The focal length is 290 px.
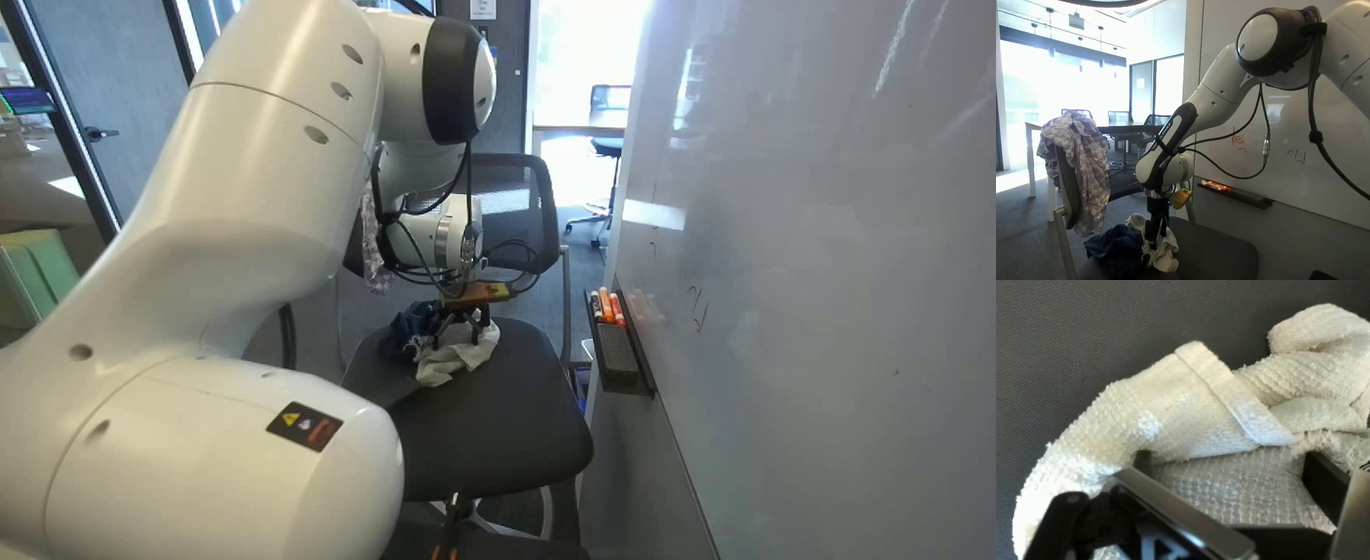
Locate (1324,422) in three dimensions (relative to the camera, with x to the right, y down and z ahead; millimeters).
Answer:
(68, 1, 141)

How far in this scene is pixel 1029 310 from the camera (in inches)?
5.83

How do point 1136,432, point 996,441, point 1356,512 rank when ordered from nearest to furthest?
point 1356,512, point 1136,432, point 996,441

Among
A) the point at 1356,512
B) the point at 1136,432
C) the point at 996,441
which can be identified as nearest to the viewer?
the point at 1356,512

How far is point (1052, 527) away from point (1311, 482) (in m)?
0.124

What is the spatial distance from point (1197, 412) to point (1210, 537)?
66 mm

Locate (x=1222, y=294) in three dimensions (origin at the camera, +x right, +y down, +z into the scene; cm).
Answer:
(2.2, -6.9, 15.8)

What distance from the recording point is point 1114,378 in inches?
6.36

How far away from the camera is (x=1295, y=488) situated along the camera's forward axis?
139mm

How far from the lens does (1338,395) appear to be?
149mm

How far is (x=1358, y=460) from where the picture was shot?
14.3 centimetres

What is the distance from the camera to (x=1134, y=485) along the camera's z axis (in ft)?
0.348

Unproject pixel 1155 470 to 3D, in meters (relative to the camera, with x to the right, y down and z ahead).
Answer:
(-0.014, 0.025, 0.140)

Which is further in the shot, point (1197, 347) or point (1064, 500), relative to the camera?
point (1197, 347)

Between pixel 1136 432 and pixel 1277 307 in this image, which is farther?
pixel 1277 307

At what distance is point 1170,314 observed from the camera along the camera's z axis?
15.7 centimetres

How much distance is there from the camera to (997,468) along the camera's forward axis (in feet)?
0.542

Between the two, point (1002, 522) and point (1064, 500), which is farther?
point (1002, 522)

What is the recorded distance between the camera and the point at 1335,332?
6.08 inches

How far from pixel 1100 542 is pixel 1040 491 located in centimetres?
4.3

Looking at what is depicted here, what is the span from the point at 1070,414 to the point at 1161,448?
6.3cm
